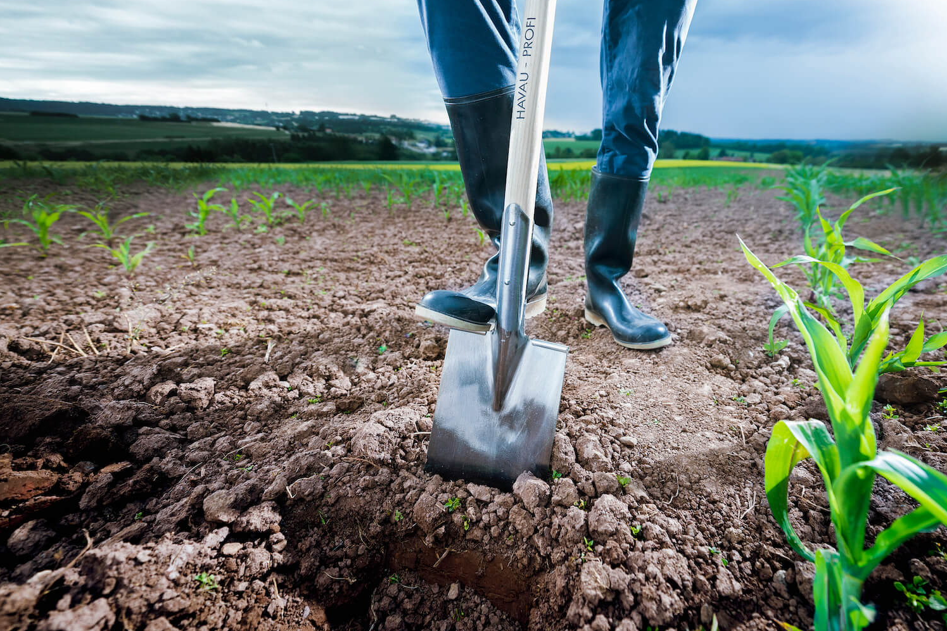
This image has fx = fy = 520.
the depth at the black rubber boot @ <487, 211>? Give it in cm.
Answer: 86.5
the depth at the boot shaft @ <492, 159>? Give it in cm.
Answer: 82.3
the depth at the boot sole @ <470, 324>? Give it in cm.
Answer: 80.9
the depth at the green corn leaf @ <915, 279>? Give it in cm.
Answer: 52.1
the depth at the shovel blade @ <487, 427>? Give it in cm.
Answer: 63.6
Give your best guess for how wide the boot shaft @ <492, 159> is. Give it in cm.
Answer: 13.0
